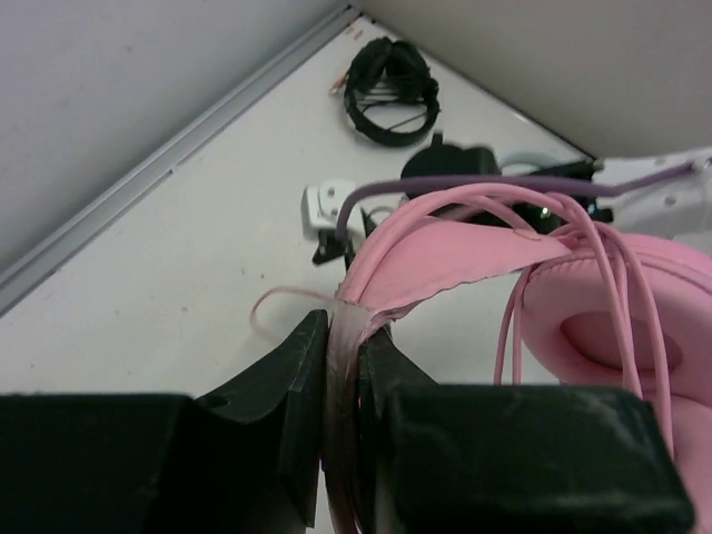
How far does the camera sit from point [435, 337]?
approximately 60.2 centimeters
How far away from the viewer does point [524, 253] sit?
approximately 15.1 centimeters
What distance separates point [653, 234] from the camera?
approximately 33.2 centimeters
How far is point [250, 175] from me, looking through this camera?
approximately 65.9 centimeters
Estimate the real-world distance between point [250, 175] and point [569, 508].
approximately 67.5 centimeters
